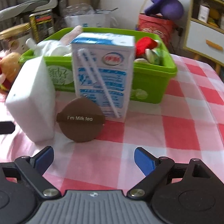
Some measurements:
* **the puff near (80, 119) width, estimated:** 53 mm
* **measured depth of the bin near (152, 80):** 189 mm
